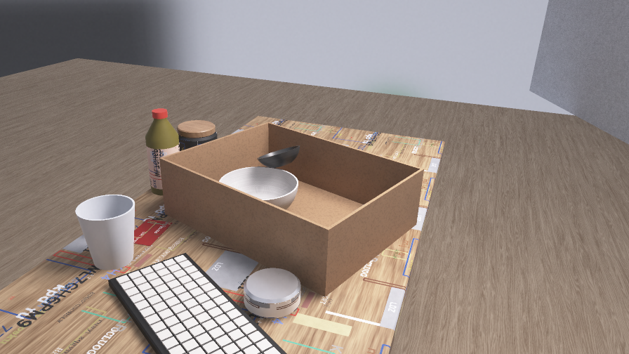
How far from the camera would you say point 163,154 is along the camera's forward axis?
1030mm

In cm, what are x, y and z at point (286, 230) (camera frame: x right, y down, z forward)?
(-4.5, 8.4, 78.4)

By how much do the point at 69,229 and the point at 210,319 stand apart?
2260mm

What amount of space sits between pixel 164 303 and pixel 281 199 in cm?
29.5

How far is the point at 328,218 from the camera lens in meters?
0.995

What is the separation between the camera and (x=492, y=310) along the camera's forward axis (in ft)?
7.065

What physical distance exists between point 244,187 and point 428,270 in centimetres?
159.0

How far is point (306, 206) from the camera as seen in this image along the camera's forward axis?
1040 mm

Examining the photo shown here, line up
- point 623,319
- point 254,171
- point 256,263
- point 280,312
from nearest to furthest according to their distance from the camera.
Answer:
point 280,312 → point 256,263 → point 254,171 → point 623,319

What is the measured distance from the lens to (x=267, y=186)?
1.054m

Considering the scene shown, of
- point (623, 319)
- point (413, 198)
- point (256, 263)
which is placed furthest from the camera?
point (623, 319)

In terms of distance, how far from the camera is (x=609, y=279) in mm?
2390

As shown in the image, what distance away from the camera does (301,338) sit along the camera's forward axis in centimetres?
69.2

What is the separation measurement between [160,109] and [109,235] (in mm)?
335

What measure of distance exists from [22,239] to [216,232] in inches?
82.64

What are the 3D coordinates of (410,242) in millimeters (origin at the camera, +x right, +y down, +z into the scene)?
(178, 122, 929)

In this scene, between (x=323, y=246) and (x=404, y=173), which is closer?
(x=323, y=246)

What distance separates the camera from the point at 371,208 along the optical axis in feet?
2.672

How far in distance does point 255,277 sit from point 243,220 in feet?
0.396

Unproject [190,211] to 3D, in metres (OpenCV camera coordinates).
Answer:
(-0.232, 0.064, 0.936)

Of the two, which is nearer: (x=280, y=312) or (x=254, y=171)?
(x=280, y=312)

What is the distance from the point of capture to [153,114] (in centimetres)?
101.6

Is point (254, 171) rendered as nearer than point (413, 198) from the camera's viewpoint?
No
